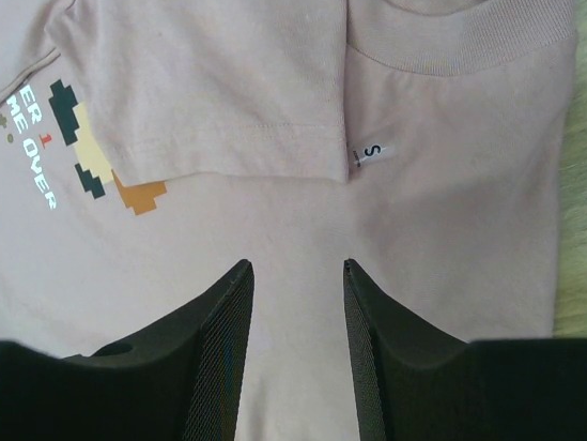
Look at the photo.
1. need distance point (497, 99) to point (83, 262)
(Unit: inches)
11.6 inches.
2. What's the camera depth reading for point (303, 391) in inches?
9.8 inches.
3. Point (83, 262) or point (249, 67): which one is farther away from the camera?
Point (83, 262).
